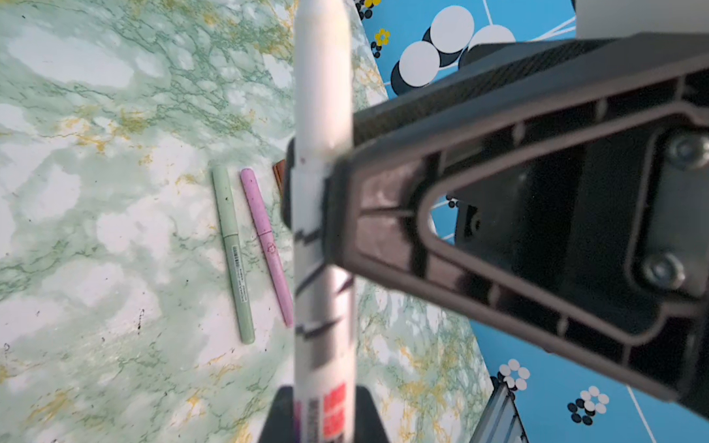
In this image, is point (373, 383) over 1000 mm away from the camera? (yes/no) no
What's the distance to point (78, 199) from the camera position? Estimated at 262 mm.
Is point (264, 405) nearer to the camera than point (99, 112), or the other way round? Point (99, 112) is the nearer one.
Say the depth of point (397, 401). Depth: 509 mm.
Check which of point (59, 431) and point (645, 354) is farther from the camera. My answer is point (59, 431).
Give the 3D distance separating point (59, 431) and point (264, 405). About 150 mm apart.
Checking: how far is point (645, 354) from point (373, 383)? I'd say 411 mm.
